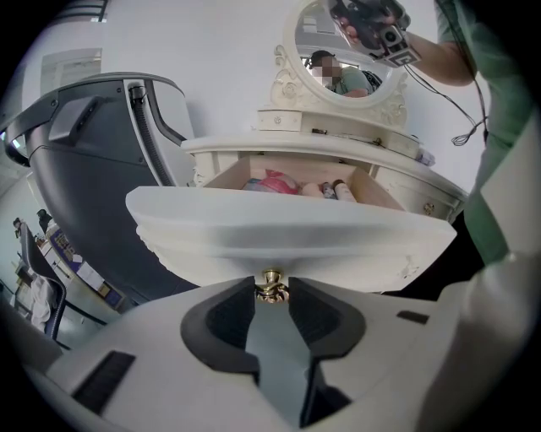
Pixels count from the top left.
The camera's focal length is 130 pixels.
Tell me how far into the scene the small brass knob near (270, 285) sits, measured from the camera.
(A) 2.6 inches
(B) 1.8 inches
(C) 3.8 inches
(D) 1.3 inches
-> (C) 3.8 inches
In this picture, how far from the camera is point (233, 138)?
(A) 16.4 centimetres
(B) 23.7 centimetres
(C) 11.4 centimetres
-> (B) 23.7 centimetres
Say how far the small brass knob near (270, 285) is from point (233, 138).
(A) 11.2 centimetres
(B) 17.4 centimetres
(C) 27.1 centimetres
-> (C) 27.1 centimetres
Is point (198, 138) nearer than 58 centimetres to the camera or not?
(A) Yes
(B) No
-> (A) Yes
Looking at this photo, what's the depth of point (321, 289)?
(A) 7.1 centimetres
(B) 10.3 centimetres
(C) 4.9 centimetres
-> (A) 7.1 centimetres
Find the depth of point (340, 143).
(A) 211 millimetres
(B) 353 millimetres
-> (A) 211 millimetres
